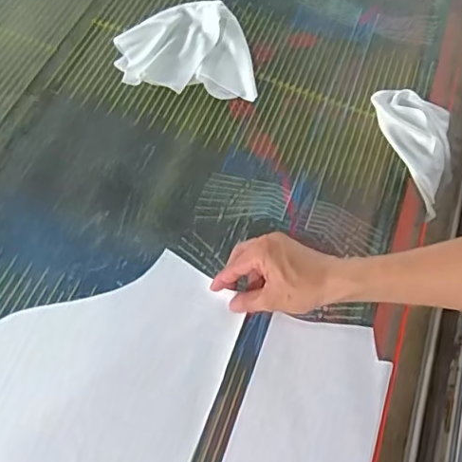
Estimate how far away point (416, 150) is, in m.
0.735
